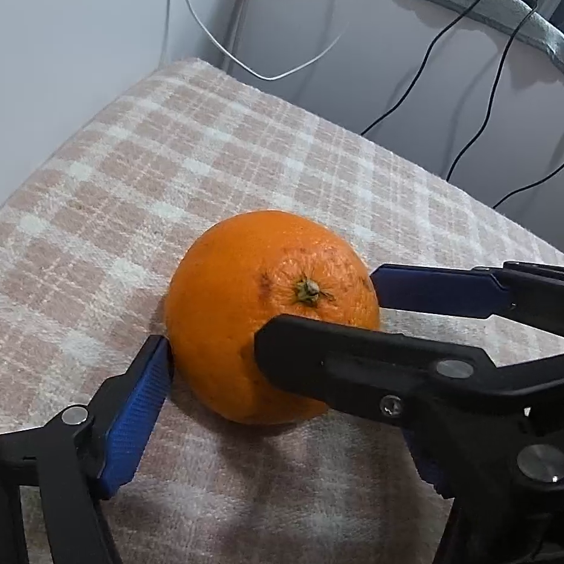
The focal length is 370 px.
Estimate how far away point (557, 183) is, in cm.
44.8
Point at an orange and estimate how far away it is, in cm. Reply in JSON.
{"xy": [260, 265], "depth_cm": 10.2}
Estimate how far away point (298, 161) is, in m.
0.232
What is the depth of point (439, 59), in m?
0.382
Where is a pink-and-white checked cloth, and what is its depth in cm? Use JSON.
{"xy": [314, 522], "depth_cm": 10.0}
